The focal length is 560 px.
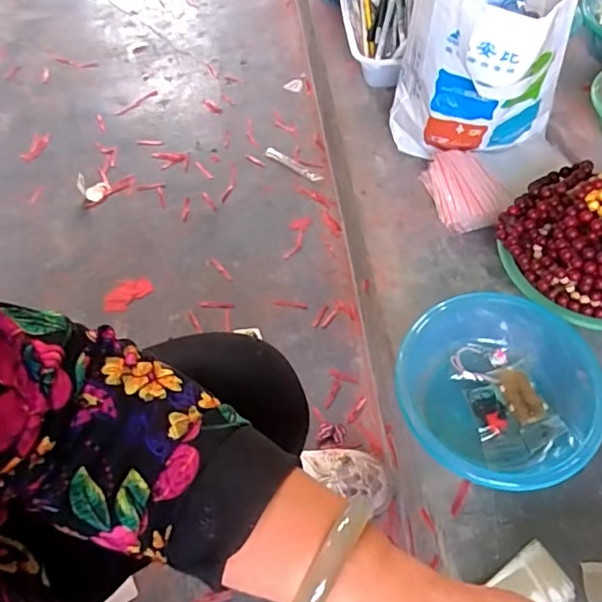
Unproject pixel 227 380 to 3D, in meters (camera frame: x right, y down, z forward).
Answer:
(-0.052, 0.056, 0.409)

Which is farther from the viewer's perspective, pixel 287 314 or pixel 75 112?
pixel 75 112

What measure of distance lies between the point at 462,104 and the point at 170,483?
0.659 m

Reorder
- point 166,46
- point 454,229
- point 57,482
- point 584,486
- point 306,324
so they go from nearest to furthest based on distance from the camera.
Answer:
point 57,482, point 584,486, point 454,229, point 306,324, point 166,46

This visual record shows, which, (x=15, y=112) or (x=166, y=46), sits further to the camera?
(x=166, y=46)

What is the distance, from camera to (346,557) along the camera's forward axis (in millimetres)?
281

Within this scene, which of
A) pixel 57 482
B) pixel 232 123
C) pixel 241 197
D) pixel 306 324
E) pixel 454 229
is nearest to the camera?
pixel 57 482

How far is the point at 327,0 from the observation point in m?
1.162

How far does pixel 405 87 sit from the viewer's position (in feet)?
2.769

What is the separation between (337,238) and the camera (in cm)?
106.8

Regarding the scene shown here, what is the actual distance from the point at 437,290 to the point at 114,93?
100.9 cm

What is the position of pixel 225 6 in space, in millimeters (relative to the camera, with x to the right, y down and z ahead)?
(-209, -830, 1535)

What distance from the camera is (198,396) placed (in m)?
0.337

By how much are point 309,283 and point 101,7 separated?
1.135 meters

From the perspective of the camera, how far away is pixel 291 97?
4.297 ft

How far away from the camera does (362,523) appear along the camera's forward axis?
0.971ft

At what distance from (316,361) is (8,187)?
0.787 metres

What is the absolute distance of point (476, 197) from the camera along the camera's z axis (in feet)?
2.562

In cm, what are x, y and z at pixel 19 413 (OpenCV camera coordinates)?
(-13.5, 5.4, 28.3)

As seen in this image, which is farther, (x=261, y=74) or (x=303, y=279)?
(x=261, y=74)

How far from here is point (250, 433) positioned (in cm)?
32.9

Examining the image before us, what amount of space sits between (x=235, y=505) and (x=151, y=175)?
100.2 cm

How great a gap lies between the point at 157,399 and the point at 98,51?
1.481m
